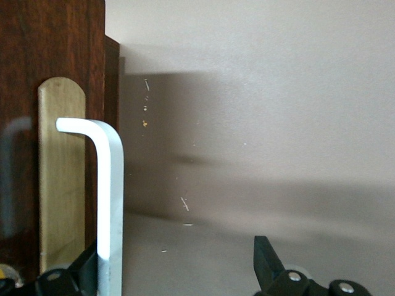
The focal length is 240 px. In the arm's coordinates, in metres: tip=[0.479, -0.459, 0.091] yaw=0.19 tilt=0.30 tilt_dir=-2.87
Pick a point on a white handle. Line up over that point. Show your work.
White handle: pixel (108, 197)
Going straight down, the gripper lands at: (217, 197)
Error right in the picture ≈ -0.021 m
Error up in the picture ≈ 0.044 m
Picture right, in the arm's axes = (cos(yaw), sin(yaw)) = (cos(0.19), sin(0.19)) = (0.982, 0.189)
Picture up, in the arm's axes = (-sin(yaw), cos(yaw)) = (-0.189, 0.982)
Move = error right × picture right + error up × picture up = -0.021 × (0.982, 0.189) + 0.044 × (-0.189, 0.982) = (-0.029, 0.039) m
New position = tip + move = (0.479, -0.459) + (-0.029, 0.039) = (0.450, -0.420) m
Distance to move = √((-0.029)² + 0.039²) = 0.049 m
Lined up to begin with (within 0.02 m)? 0.049 ≥ 0.02, so no
